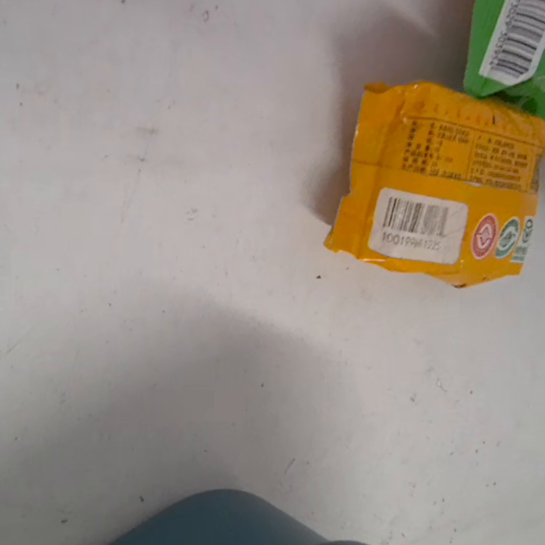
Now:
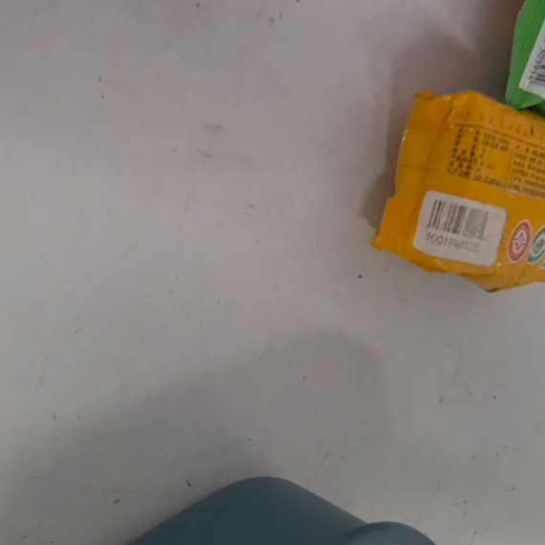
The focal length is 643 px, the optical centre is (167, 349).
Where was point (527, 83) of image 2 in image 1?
[487, 69]
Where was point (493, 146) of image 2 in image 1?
[451, 139]
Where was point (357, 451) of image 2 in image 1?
[323, 455]
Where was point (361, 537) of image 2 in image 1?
out of view
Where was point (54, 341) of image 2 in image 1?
out of view
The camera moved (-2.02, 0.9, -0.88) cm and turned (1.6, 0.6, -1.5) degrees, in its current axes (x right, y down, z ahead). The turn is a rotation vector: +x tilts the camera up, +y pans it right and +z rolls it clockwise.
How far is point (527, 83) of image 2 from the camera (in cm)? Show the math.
Same point in image 1: (487, 69)
Lens distortion: small, but non-square pixels can throw off triangulation
Depth by eye ≈ 22.6 cm
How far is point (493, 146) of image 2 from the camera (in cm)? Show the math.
Same point in image 1: (451, 139)
Lens distortion: small, but non-square pixels can throw off triangulation
Depth by eye ≈ 21.7 cm
